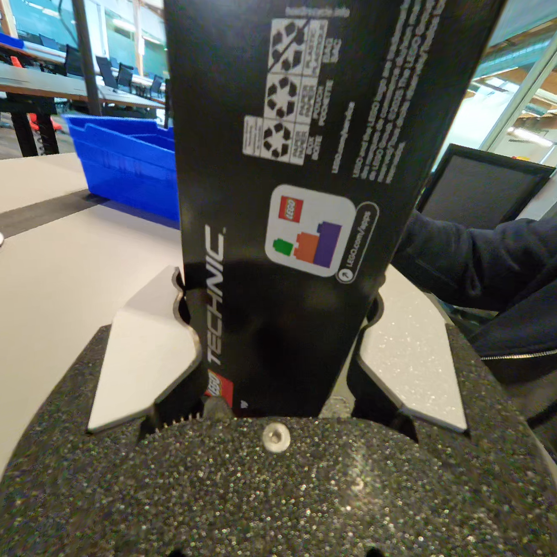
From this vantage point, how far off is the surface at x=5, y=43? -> 3192 millimetres
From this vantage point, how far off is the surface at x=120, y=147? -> 316 millimetres
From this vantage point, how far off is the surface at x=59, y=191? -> 348 millimetres
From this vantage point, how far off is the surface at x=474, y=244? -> 366 millimetres
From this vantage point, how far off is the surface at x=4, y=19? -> 4448 millimetres
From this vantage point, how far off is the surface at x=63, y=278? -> 223 millimetres
